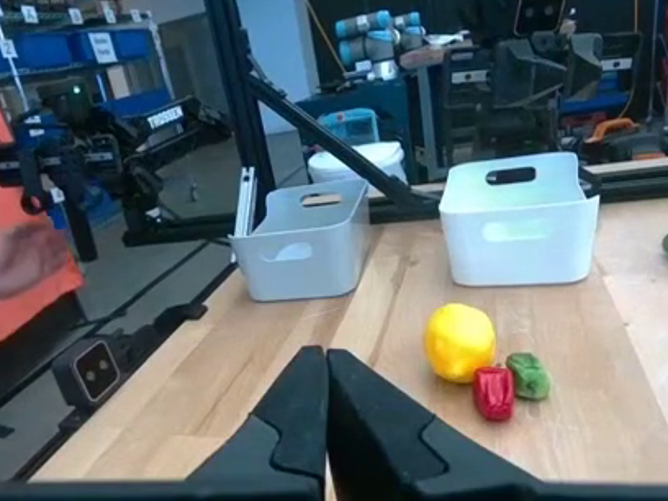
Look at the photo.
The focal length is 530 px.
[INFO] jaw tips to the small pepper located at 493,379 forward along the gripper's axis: 20.8cm
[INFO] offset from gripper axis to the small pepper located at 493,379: right: 13.0cm and down: 13.0cm
